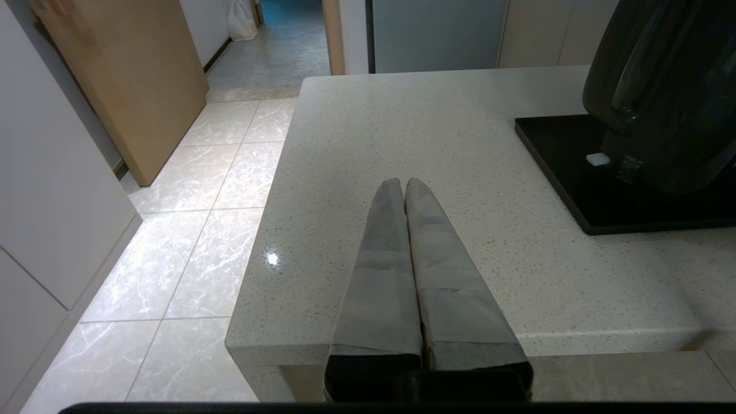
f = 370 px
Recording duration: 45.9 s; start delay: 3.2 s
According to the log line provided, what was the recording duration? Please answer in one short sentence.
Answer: The recording duration was 45.9 s.
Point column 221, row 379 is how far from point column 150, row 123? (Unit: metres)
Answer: About 1.54 metres
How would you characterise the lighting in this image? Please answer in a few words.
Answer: Somewhat dim indoor lighting
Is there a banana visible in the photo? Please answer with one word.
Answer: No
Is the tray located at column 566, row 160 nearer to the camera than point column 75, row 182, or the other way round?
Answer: The tray located at column 566, row 160
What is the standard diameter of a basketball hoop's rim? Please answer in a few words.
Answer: 18 inches (about 46 cm)
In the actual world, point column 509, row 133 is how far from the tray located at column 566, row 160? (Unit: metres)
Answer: About 0.12 metres
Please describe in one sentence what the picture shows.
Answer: A gripper with two pale, tapered fingers extends over a speckled light countertop, with a dark, kettle-like appliance on a black base to the right and a tiled floor and an open door to the left.
